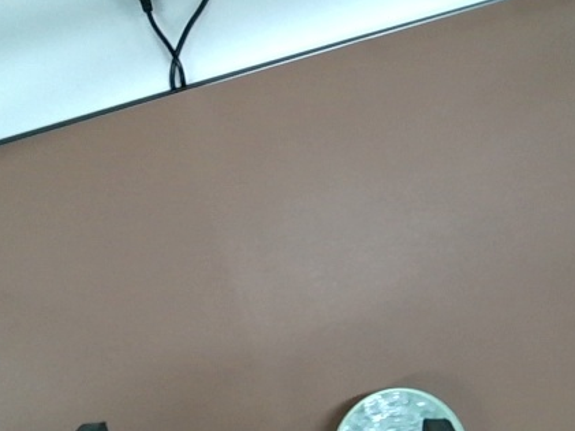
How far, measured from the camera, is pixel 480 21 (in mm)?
640

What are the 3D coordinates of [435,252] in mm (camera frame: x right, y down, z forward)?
(166, 42, 587)

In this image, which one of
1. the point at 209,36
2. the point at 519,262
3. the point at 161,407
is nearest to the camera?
the point at 161,407

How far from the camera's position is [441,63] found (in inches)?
24.75

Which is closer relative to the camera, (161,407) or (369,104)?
(161,407)

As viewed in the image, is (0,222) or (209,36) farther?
(209,36)

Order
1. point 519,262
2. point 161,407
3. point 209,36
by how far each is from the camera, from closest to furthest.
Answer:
point 161,407
point 519,262
point 209,36

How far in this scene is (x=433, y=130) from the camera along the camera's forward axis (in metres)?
0.613

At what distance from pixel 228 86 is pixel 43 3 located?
0.739ft

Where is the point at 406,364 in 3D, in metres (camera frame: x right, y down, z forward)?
(0.129, 0.162, 0.563)

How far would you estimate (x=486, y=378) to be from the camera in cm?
56.3

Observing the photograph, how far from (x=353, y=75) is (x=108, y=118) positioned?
28.4 centimetres

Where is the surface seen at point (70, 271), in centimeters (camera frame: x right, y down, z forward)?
(-23.4, 6.1, 57.4)

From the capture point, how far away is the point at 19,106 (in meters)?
0.609

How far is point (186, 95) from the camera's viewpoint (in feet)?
2.013

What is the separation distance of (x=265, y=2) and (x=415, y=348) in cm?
43.2

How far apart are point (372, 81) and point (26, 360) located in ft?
1.608

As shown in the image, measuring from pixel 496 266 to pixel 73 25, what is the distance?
0.551 m

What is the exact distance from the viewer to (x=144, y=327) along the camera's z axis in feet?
1.854

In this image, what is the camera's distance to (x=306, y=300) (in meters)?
0.574

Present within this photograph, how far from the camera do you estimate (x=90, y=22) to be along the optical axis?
2.014 ft

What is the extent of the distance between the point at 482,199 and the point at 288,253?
23.1 centimetres
